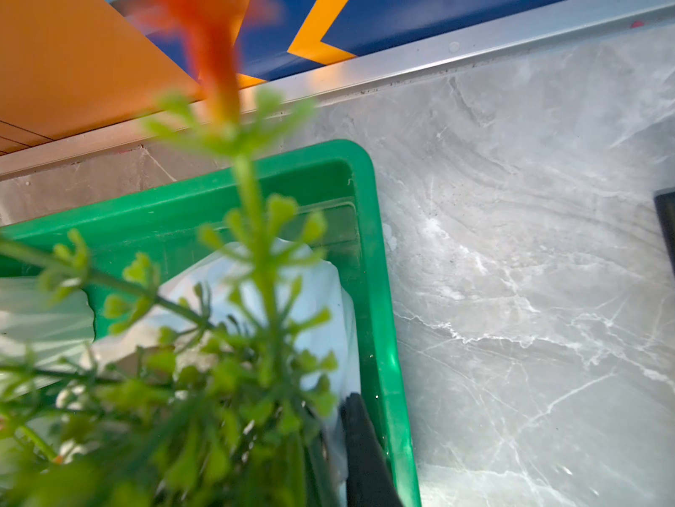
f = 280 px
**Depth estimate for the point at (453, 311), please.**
7.5 in.

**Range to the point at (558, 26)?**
7.4 in.

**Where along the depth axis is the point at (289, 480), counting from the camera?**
2.5 in.

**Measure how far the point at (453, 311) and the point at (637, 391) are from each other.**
4.2 in.

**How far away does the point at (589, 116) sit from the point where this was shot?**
7.0 in.

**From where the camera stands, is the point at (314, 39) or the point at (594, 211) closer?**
The point at (594, 211).

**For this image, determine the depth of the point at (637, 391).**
6.6 in.

